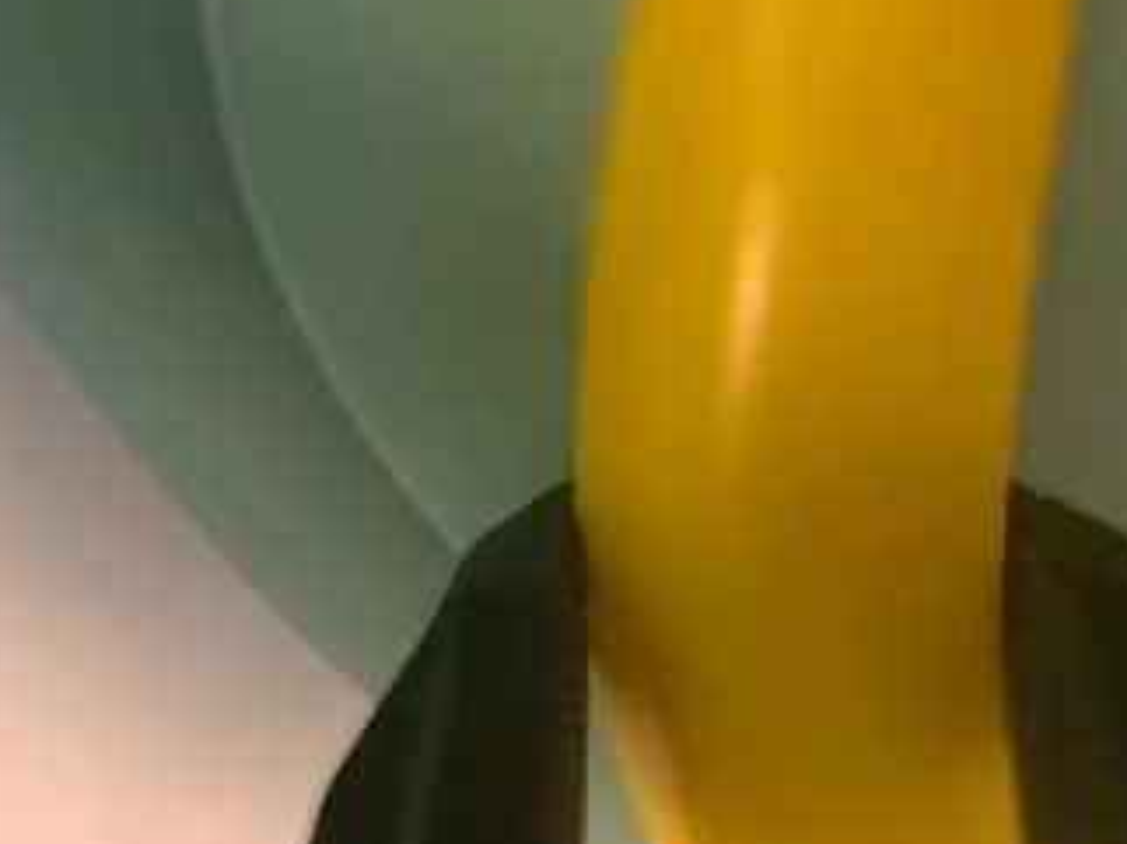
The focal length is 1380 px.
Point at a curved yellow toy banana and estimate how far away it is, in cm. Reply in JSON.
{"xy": [852, 19], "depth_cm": 10.0}
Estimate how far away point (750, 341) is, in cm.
10.5
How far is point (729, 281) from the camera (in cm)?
10.5
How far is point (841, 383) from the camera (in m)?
0.106
